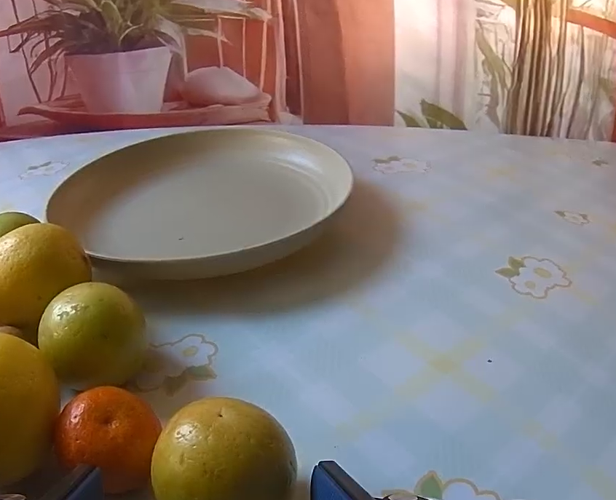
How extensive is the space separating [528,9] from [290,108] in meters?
0.309

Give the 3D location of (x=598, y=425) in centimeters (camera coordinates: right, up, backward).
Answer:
(12.8, -6.7, -20.1)

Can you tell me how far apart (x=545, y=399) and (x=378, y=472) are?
0.085 m

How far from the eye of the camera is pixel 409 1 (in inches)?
22.12

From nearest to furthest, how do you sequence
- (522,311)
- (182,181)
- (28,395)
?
(28,395), (522,311), (182,181)

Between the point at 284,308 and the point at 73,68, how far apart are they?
516mm

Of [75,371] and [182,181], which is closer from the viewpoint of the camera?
[75,371]

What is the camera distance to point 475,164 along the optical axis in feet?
1.429

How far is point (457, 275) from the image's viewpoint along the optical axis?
293 millimetres

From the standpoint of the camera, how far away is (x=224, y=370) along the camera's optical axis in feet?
0.758

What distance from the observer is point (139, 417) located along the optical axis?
0.171 m

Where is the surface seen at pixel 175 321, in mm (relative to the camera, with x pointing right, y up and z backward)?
(-65, -35, -260)

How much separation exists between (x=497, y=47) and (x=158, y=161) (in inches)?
16.28

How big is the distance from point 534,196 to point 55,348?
1.117ft

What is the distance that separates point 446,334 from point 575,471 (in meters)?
0.091

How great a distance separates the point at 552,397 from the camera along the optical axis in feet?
0.707

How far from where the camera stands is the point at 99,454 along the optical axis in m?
0.159

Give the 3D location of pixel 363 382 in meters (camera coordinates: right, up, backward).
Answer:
(0.024, -0.055, -0.225)

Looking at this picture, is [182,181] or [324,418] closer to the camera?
[324,418]

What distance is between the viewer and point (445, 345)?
244mm

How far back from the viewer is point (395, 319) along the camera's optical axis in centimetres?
26.1

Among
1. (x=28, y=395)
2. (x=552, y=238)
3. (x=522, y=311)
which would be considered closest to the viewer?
(x=28, y=395)

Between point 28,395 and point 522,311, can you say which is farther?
point 522,311
